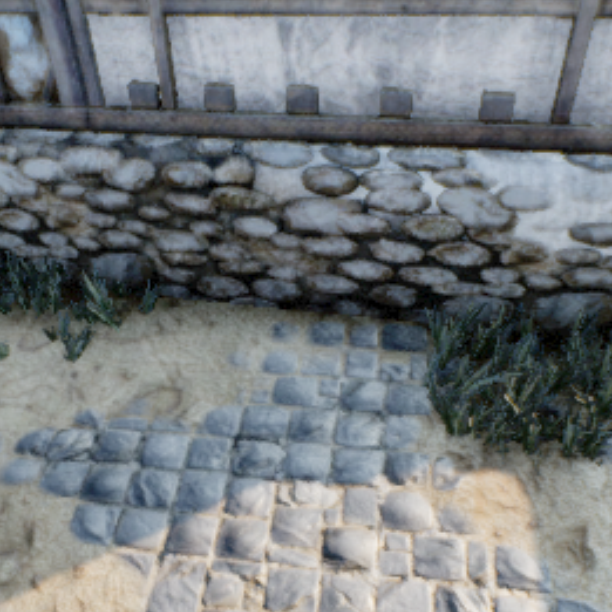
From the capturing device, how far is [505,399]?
386 centimetres

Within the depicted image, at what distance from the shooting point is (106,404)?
4098 millimetres

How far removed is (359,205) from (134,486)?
191 centimetres

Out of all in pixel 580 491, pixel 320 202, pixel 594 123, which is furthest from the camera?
pixel 320 202

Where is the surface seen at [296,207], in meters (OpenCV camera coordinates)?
(-0.07, -0.50, 4.29)

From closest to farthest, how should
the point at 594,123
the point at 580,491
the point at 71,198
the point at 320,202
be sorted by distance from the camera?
the point at 580,491 < the point at 594,123 < the point at 320,202 < the point at 71,198

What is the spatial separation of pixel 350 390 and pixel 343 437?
0.35 meters

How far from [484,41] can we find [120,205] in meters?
2.09

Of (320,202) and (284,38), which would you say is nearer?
(284,38)

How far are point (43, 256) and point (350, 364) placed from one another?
2.12m

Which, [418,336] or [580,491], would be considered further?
[418,336]

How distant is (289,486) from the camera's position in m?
3.63

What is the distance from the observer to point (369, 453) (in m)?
3.80

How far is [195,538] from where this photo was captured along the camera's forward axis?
3389 mm

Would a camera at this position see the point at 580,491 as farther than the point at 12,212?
No

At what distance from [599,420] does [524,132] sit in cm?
148

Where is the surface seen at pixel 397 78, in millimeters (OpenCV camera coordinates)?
(418, -1060, 4007)

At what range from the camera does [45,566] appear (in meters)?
3.26

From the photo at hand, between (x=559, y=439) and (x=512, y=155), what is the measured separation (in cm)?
143

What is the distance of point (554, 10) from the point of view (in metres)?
3.68

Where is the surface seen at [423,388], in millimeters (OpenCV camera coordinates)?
(623, 479, 4169)

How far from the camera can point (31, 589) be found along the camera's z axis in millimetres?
3160

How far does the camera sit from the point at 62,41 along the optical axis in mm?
4145
